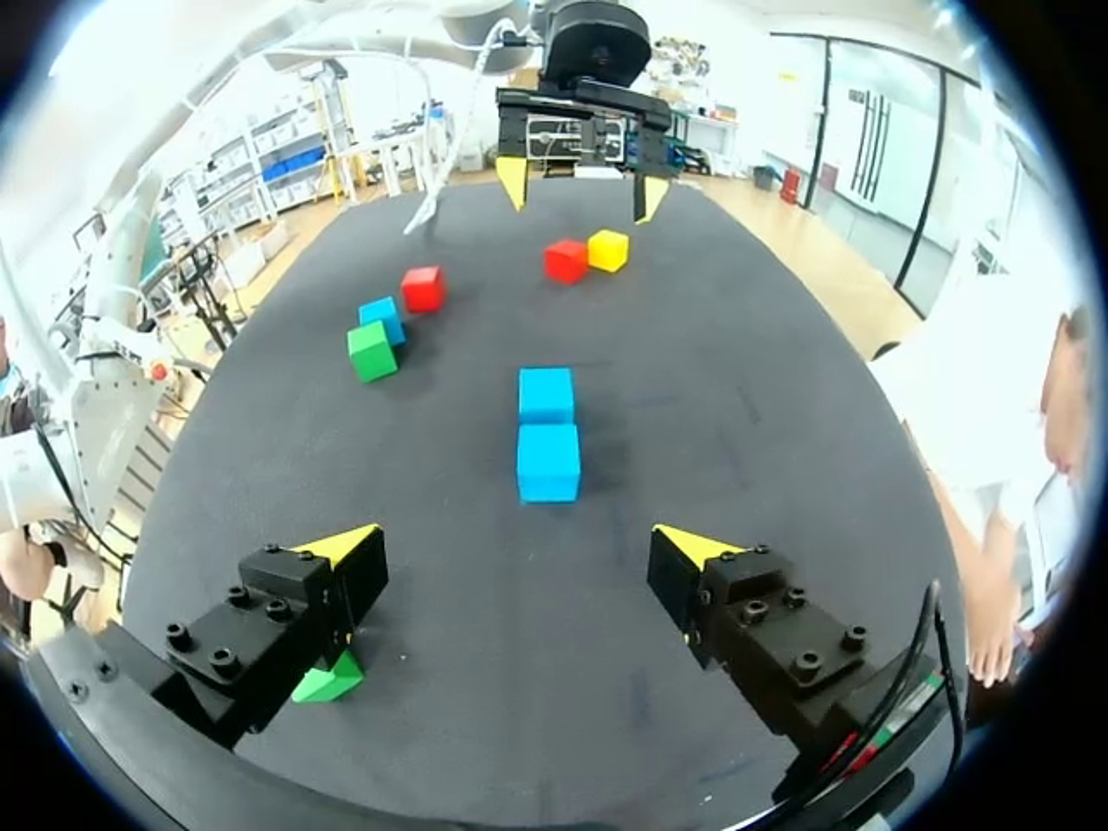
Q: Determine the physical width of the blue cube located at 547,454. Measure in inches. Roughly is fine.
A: About 1 inch.
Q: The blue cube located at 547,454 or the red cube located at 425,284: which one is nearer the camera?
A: The blue cube.
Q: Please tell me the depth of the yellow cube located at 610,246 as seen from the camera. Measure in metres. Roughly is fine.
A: About 0.32 metres.
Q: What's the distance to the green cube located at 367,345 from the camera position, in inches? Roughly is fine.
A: About 9 inches.
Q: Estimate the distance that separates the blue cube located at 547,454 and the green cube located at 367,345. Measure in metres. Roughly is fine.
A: About 0.15 metres.
